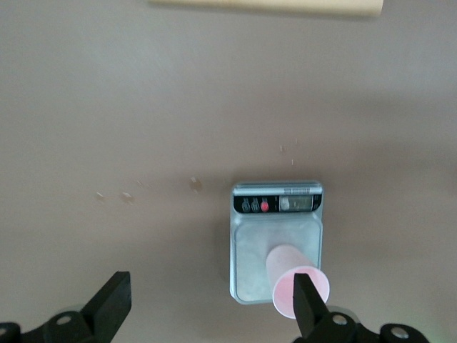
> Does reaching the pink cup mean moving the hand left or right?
right
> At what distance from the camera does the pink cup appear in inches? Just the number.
14.7
